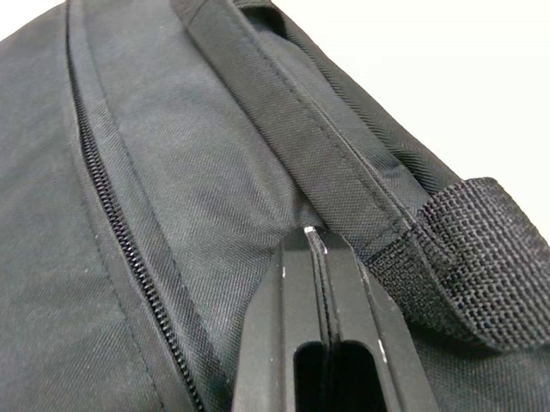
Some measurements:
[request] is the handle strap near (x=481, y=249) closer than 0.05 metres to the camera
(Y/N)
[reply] N
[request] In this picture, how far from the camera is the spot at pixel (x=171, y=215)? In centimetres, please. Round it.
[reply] 10 centimetres
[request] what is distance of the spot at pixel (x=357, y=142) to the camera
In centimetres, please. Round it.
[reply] 11 centimetres
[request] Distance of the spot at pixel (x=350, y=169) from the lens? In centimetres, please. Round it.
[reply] 10 centimetres
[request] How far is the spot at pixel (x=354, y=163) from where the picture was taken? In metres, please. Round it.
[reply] 0.10 metres
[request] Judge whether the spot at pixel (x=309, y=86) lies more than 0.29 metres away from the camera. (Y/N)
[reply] N
